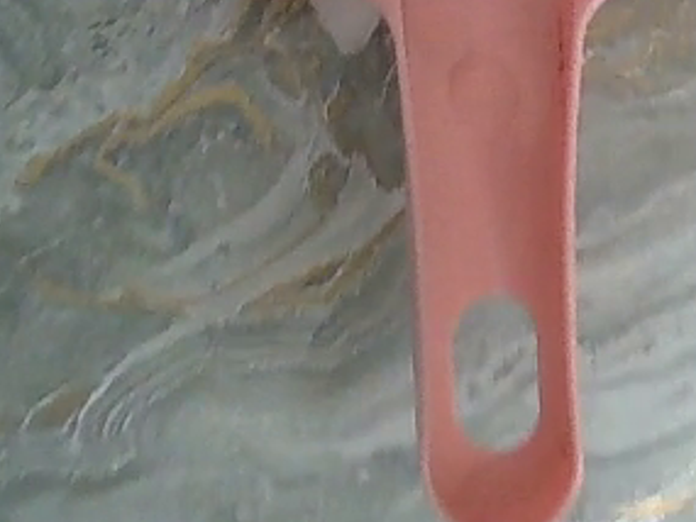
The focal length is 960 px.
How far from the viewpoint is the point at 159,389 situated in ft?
0.606

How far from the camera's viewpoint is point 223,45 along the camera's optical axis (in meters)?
0.172

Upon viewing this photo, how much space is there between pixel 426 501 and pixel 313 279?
0.161 ft

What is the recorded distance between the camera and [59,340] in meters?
0.184

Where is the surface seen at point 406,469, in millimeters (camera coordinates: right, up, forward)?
(11, -41, 185)

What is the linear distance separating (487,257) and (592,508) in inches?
2.75

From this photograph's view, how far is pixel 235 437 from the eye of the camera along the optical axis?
0.609ft

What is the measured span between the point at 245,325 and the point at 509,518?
0.067m

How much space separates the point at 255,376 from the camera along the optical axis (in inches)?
7.20

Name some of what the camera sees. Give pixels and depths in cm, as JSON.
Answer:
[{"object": "cropped pink dustpan", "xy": [494, 181], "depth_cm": 14.1}]

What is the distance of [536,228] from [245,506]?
0.086 metres

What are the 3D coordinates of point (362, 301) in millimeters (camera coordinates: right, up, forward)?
(3, -8, 179)

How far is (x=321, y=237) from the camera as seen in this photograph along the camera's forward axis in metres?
0.177

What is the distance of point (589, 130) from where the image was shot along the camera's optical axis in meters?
0.169

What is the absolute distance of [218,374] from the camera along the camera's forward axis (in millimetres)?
183
